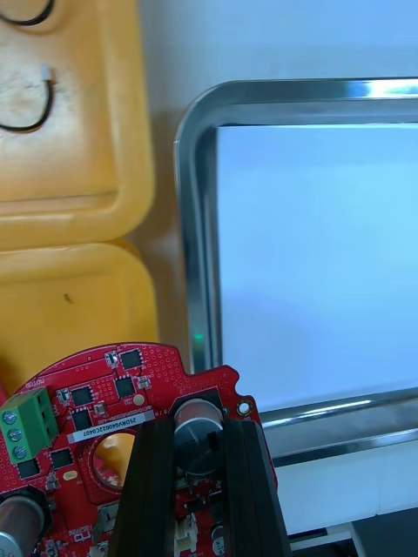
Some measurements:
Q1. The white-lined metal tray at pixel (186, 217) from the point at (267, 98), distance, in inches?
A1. about 3.1 in

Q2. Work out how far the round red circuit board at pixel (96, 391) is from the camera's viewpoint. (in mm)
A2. about 112 mm

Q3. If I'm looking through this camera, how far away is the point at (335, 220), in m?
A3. about 0.240 m

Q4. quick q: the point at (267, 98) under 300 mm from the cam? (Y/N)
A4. Y

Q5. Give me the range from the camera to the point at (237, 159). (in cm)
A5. about 21.9 cm

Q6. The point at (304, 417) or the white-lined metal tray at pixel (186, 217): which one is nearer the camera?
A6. the white-lined metal tray at pixel (186, 217)

